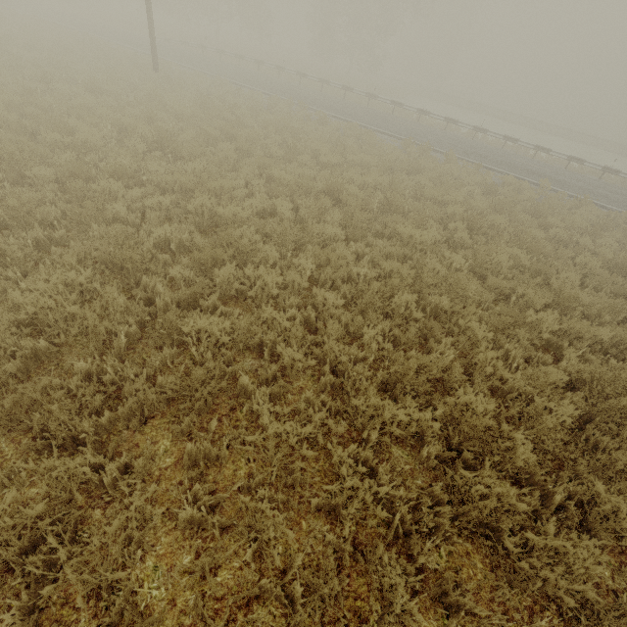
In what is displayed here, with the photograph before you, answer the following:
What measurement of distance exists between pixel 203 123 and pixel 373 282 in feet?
33.4

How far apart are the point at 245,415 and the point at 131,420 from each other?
120cm

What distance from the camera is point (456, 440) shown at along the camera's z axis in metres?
3.52

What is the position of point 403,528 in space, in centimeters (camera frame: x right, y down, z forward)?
(88, 212, 309)

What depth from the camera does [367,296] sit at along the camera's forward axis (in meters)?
5.07

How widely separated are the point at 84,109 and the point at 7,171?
17.7 ft

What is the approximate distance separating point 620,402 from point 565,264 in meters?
5.76

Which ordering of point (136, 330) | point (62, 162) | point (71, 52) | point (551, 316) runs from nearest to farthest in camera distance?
point (136, 330)
point (551, 316)
point (62, 162)
point (71, 52)

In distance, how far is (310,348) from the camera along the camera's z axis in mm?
4715

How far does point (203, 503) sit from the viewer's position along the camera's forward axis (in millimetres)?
2816

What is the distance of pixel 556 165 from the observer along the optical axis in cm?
2155

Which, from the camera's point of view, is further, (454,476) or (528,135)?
(528,135)

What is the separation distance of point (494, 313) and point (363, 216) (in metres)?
3.49

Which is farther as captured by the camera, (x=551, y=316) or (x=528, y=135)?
(x=528, y=135)

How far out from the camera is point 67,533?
243cm

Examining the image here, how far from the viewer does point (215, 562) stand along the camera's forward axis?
101 inches

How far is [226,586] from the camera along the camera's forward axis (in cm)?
258

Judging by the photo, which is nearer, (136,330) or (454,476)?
(454,476)

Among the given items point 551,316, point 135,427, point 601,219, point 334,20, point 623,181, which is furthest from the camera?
point 334,20

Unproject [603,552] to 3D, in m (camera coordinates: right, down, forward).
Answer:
(3.13, 2.57, 3.37)

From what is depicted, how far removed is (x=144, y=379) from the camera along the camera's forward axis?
11.3 feet

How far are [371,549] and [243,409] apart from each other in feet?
6.33

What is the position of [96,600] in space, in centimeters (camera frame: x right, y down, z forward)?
(-165, 217, 238)
